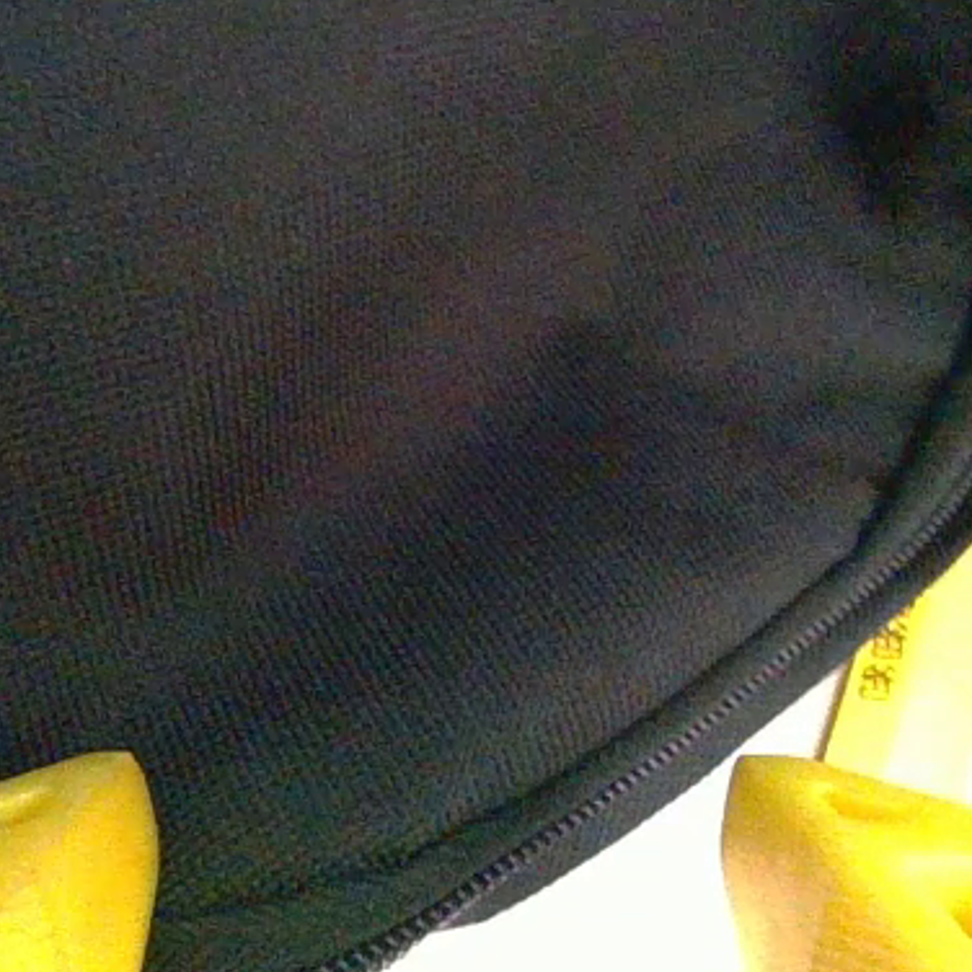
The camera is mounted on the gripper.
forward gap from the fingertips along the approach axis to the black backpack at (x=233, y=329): 4 cm.
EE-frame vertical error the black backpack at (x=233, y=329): 3 cm up.
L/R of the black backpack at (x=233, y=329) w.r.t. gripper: Left.
